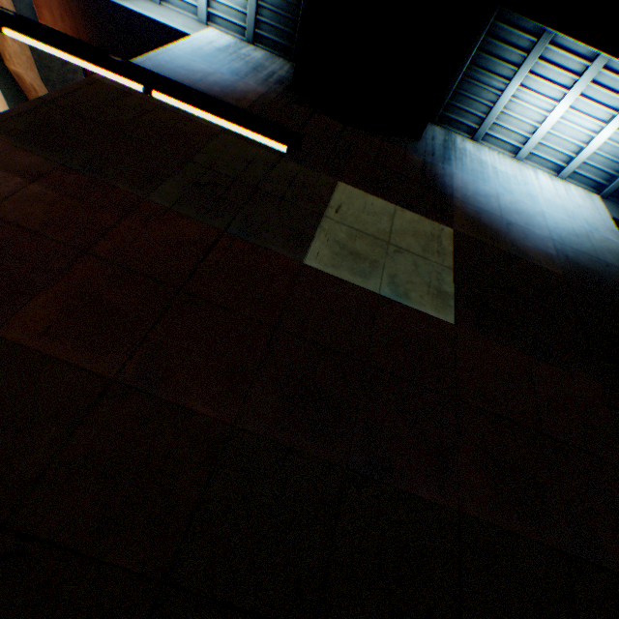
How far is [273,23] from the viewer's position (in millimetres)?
10555

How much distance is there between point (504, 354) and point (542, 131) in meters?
9.52

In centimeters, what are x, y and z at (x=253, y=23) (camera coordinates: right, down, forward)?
(-188, -968, 1048)

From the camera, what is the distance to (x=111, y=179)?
552 centimetres

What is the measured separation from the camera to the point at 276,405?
402 centimetres

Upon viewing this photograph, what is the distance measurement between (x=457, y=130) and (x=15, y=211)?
43.0 feet

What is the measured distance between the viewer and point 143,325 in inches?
164

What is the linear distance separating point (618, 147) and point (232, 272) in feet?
45.3

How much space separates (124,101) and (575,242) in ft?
40.3

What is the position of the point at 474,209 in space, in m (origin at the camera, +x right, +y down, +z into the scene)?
(4.48, -2.72, 8.41)

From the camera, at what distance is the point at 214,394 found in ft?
12.8

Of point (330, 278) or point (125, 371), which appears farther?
point (330, 278)

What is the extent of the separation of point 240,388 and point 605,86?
13968 mm

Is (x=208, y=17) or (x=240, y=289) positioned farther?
(x=208, y=17)

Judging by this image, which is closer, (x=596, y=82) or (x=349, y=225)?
(x=349, y=225)

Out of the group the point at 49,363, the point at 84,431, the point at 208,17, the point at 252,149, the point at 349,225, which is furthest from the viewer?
the point at 208,17

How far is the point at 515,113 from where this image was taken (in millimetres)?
10656

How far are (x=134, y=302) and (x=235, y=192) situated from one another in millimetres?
3069

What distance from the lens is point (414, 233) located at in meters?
7.02

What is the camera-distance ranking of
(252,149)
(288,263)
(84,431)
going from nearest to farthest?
(84,431), (288,263), (252,149)

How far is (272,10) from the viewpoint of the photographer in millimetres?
10281

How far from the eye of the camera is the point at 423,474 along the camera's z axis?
402 cm

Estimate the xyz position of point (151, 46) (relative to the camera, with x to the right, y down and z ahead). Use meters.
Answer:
(-5.49, -9.12, 10.75)
